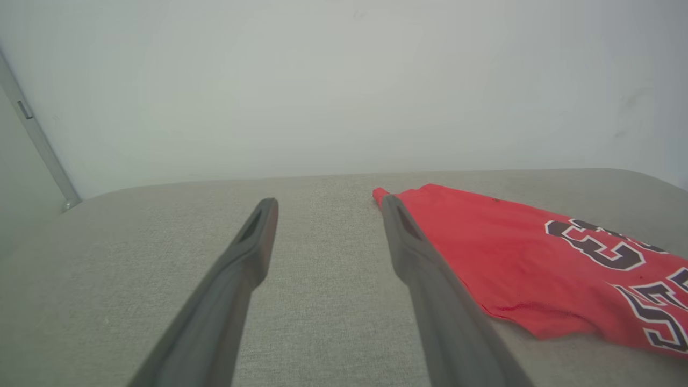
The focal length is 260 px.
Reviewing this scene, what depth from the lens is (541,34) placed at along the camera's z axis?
53.5 centimetres

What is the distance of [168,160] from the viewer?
58.6 centimetres

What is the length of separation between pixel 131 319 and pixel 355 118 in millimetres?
492

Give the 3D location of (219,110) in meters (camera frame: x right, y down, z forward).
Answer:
(-0.254, -0.154, 0.544)

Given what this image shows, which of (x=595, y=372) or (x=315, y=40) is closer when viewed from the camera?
(x=595, y=372)

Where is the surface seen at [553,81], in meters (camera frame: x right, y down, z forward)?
(0.481, -0.238, 0.586)

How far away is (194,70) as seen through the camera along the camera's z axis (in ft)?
1.649

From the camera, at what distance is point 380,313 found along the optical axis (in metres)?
0.225

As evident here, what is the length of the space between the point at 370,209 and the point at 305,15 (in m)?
0.379

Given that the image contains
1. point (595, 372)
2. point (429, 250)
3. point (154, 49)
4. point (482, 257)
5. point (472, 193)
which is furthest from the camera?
point (154, 49)

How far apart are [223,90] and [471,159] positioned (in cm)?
59.1

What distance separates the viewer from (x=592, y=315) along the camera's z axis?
0.634 feet

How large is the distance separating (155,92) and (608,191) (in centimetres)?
83.7

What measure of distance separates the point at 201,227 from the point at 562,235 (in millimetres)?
409

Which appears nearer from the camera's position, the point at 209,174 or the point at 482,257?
the point at 482,257

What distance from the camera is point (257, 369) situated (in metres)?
0.188

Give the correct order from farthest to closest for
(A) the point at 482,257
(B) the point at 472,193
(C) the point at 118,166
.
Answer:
(C) the point at 118,166
(B) the point at 472,193
(A) the point at 482,257

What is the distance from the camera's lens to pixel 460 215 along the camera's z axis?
1.075ft

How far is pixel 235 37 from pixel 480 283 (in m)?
0.546

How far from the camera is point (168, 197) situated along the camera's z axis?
0.398m

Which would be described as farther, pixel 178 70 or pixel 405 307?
pixel 178 70

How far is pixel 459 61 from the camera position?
545 mm

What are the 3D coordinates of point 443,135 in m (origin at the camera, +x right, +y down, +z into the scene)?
(0.238, -0.118, 0.622)
